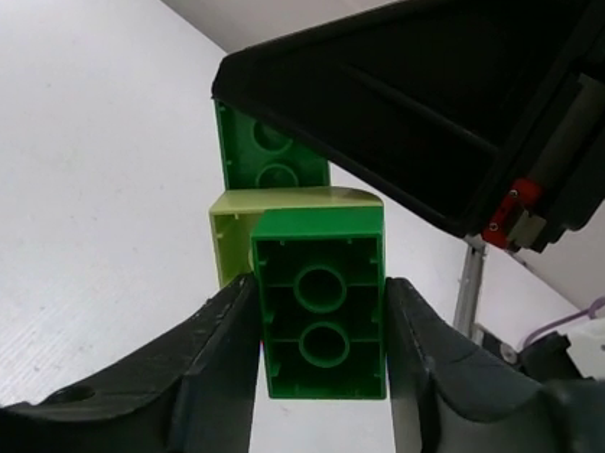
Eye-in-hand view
Input: What distance separates the spot at <31, 282> from the camera?
Output: 45.7 cm
Input: how far away is the spot at <135, 274> from the camera in this shot
Output: 51.0 cm
Input: I wonder if the spot at <81, 9> is further away from the camera than the spot at <575, 227>.
Output: yes
Input: For this image, determine the depth of the spot at <415, 240>.
Output: 77.5 cm
